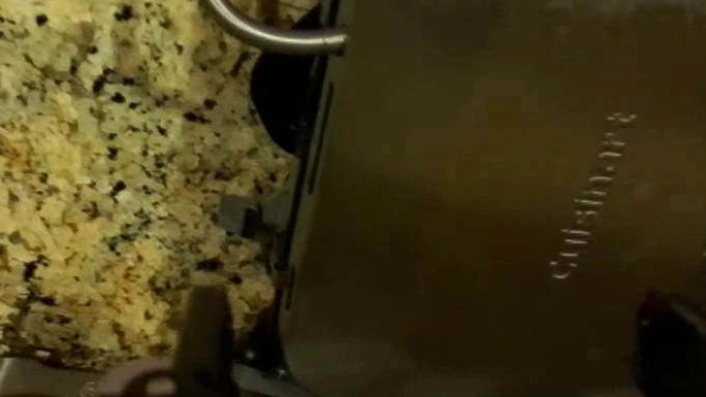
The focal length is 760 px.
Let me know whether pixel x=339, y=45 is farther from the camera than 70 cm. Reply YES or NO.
NO
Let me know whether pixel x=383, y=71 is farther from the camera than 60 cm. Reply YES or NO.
NO
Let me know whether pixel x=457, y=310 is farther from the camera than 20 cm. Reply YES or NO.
YES
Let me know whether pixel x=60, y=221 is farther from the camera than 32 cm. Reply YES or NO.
YES
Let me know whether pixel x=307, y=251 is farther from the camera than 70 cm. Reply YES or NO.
NO
